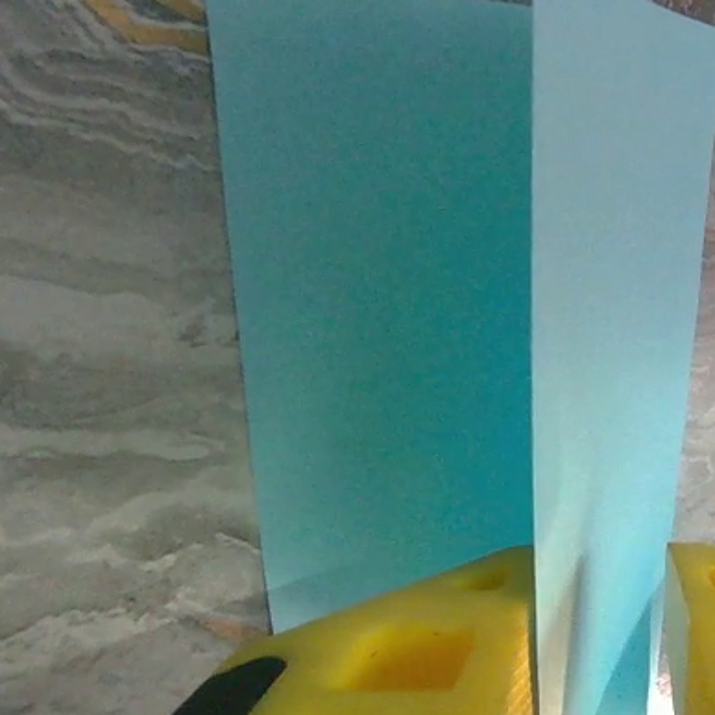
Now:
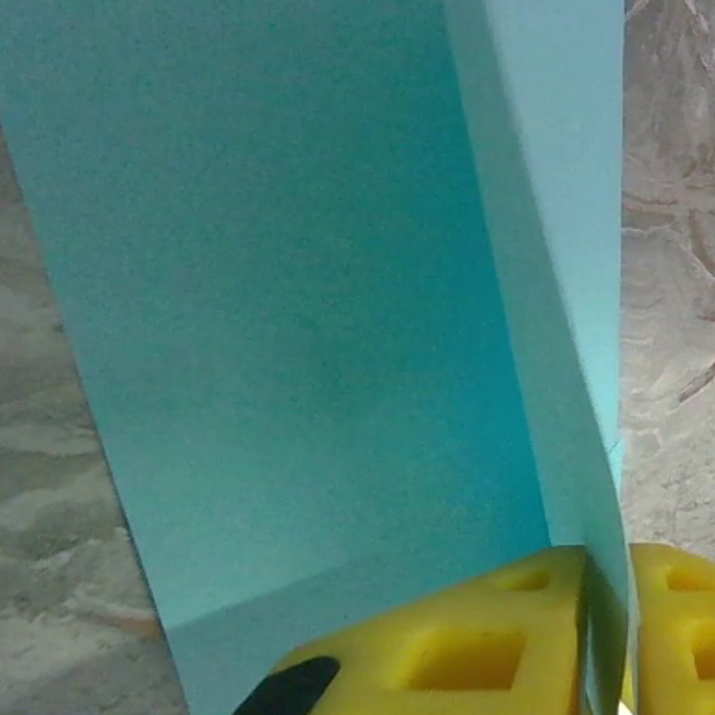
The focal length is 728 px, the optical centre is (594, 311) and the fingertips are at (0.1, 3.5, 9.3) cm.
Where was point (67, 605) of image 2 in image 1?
[168, 607]
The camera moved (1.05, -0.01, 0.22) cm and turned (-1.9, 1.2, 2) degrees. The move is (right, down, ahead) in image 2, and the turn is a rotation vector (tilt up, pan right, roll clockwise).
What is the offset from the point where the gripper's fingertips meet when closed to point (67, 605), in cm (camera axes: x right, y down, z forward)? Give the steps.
In image 1: (168, 607)
Lens distortion: small
With the camera's turn undone = (168, 607) rotated by (1.9, -1.2, -2) degrees = (163, 598)
Shift in x = 163 - 67 = 96 px
Pixels from centre = 163 - 594 = -431 px
Depth = (focal length * move right - pixels from centre * move ahead) / shift = (728 * 1.05 - (-431) * 0.22) / 96 = (764.4 - (-94.82)) / 96 = 859.22 / 96 = 9.0 cm
Right of the camera = (x - centre x) * depth / focal length = (67 - 594) * 9.0 / 728 = -6.5 cm
Down from the camera = (y - centre y) * depth / focal length = (605 - 311) * 9.0 / 728 = 3.6 cm
From the fingertips = (right, down, depth) - fingertips = (-6.5, 3.6, 9.0) - (0.1, 3.5, 9.3) = (-6.6, 0.1, -0.3) cm
Between the fingers? no
